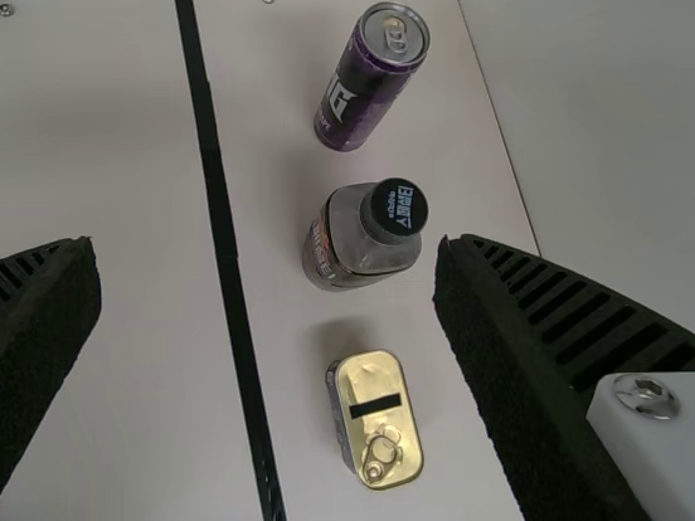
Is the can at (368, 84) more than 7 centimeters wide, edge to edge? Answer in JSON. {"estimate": false}
